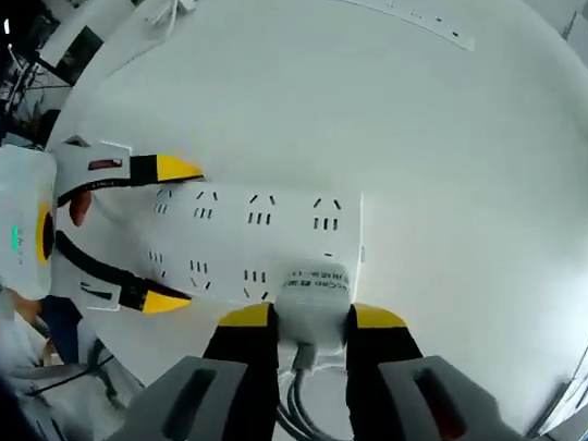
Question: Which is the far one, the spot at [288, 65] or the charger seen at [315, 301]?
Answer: the spot at [288, 65]

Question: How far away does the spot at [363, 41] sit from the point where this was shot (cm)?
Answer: roughly 18.8cm

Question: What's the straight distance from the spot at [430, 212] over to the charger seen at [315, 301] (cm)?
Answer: roughly 13.2cm

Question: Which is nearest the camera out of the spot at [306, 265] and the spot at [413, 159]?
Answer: the spot at [306, 265]

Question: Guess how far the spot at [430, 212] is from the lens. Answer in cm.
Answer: roughly 16.8cm

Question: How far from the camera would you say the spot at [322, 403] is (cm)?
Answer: roughly 16.7cm

